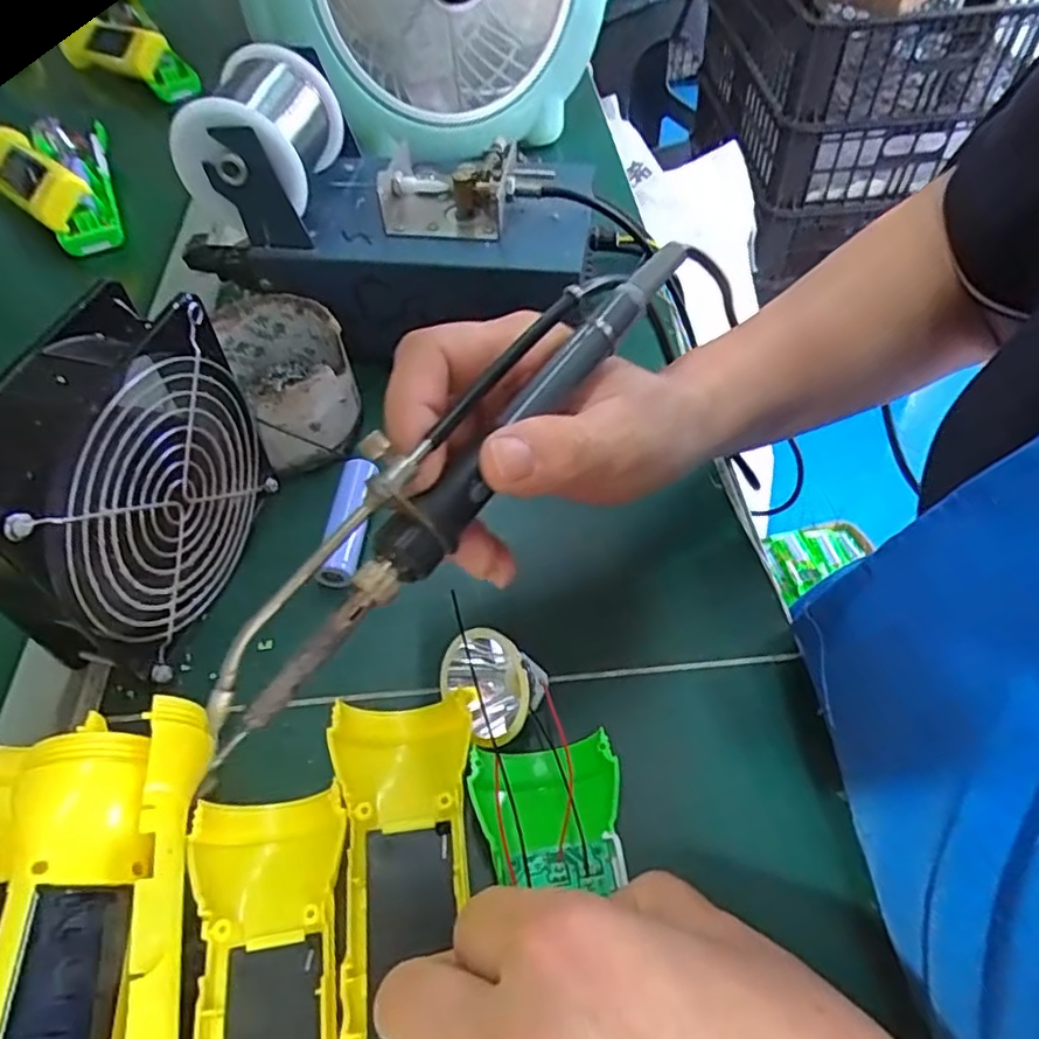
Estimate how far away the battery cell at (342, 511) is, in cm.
33.9
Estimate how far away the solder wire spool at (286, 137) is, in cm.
36.5
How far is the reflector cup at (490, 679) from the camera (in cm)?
27.6
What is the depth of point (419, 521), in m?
0.193
